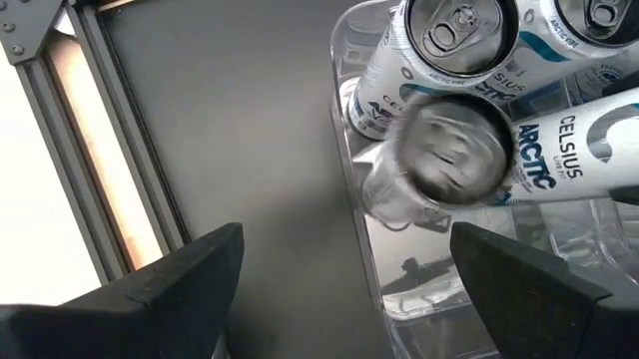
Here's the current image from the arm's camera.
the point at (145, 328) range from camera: 5.6 centimeters.
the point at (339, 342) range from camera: 29.7 centimeters.
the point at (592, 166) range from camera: 17.2 centimeters.
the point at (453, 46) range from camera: 14.9 centimeters.
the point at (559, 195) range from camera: 20.0 centimeters.
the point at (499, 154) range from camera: 14.9 centimeters.
